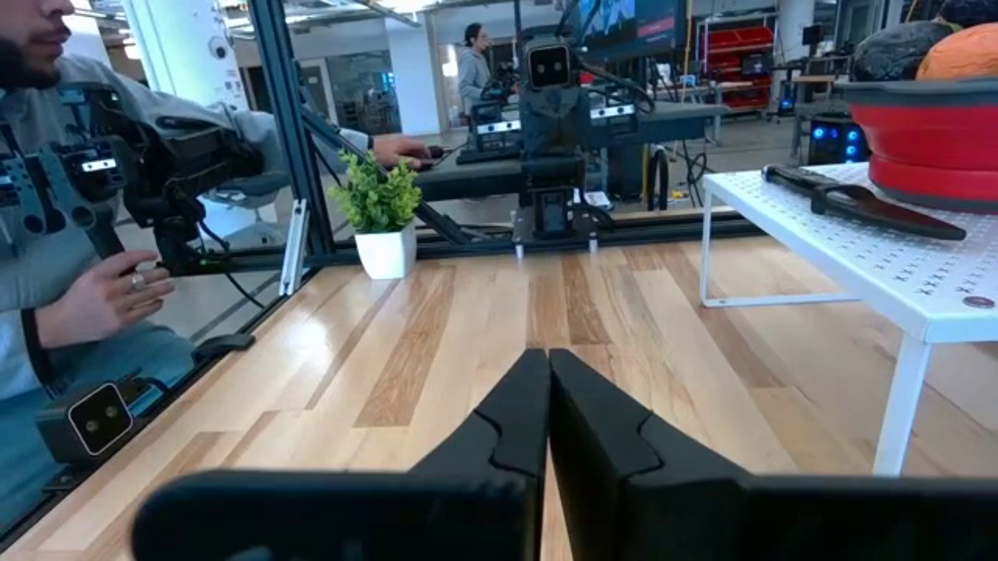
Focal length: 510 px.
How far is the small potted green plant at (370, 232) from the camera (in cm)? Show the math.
True size: about 14.3 cm
Edge pixels: (368, 271), (376, 165)
Apparent size = sqrt((376 - 368)^2 + (271 - 165)^2) = 106 px
Depth = focal length * true size / apparent size = 510 * 14.3 / 106 = 68.8 cm
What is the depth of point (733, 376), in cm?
41.2
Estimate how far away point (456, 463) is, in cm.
6.0
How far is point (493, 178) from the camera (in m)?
1.110
